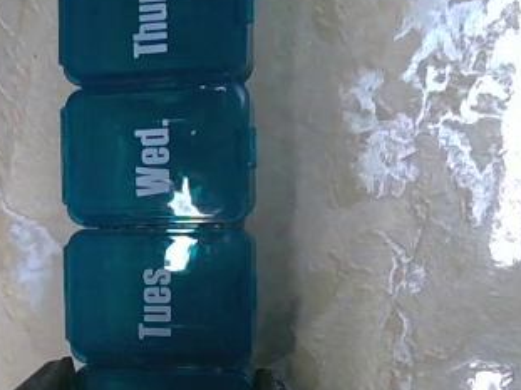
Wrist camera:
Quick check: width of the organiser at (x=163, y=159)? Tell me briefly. Something like 2.6 cm.
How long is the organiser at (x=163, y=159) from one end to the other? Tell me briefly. Probably 3.9 cm.
